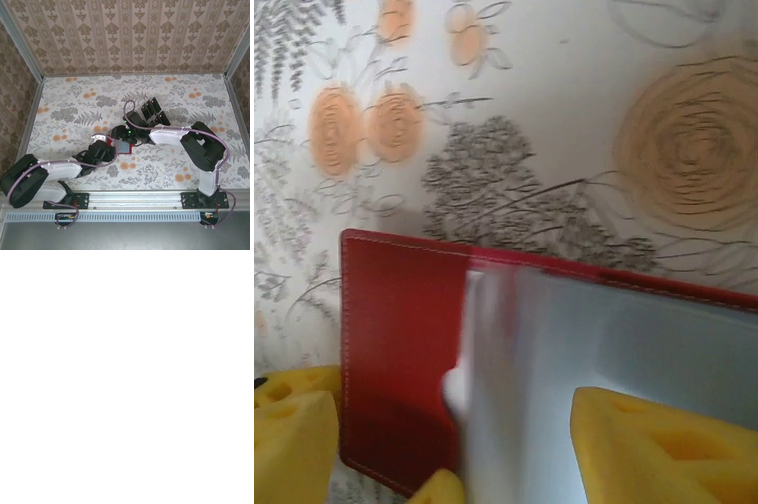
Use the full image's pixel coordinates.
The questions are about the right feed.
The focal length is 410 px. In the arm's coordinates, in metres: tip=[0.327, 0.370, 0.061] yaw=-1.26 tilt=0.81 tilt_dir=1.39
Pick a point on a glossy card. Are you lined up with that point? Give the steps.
Glossy card: at (614, 347)
Spot straight below the gripper: (533, 365)
Gap right in the picture ≈ 0.022 m
Gap up in the picture ≈ 0.010 m
Picture right, in the arm's axes = (cos(yaw), sin(yaw)) = (cos(-1.26), sin(-1.26)) = (0.306, -0.952)
Picture up, in the arm's axes = (-sin(yaw), cos(yaw)) = (0.952, 0.306)
Move = gap right × picture right + gap up × picture up = 0.022 × (0.306, -0.952) + 0.010 × (0.952, 0.306) = (0.016, -0.018) m
New position = tip + move = (0.327, 0.370) + (0.016, -0.018) = (0.343, 0.352) m
Length of the move = √(0.016² + (-0.018)²) = 0.024 m
Lined up (within 0.02 m)? 0.024 ≥ 0.02, so no
